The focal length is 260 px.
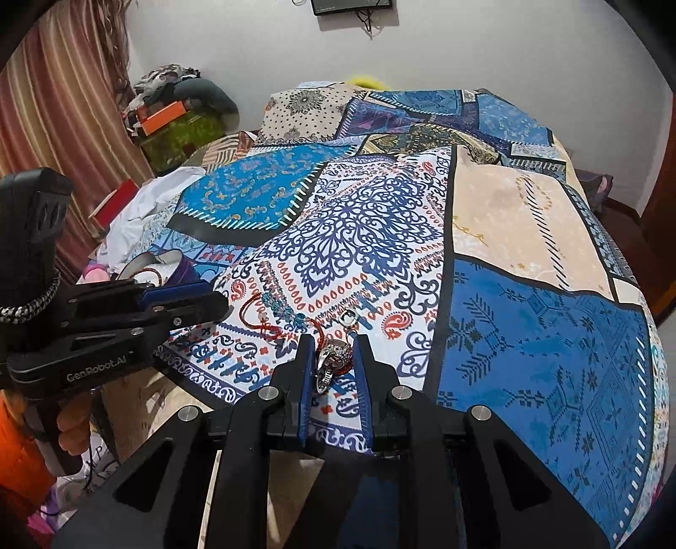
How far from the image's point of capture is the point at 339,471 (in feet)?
0.244

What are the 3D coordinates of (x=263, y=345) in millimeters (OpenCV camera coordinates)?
(-36, 36, 138)

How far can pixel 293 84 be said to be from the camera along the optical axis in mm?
1225

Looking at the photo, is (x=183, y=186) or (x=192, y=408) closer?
(x=192, y=408)

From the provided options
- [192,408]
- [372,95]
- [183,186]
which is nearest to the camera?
[192,408]

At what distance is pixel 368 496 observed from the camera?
6.5 centimetres

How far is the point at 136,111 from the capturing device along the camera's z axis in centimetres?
108.1

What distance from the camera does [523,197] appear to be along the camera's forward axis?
21.5 cm

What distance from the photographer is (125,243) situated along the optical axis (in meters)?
0.626

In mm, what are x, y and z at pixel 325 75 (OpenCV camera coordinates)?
(-19, -1144, 1139)

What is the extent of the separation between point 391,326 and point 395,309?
0.011m

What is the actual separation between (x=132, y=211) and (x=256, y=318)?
2.870 ft

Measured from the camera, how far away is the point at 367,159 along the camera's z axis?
1.000ft

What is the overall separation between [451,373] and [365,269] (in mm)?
80

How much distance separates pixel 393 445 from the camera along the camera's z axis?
2.58 inches

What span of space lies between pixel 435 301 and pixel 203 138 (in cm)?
178.2

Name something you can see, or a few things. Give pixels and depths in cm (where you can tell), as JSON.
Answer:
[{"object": "silver jewelled ring", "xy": [332, 363]}, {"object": "red box", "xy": [112, 203], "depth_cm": 86.5}, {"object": "small silver ring", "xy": [349, 318]}, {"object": "curtain", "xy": [59, 118]}]

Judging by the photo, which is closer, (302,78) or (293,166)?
(293,166)
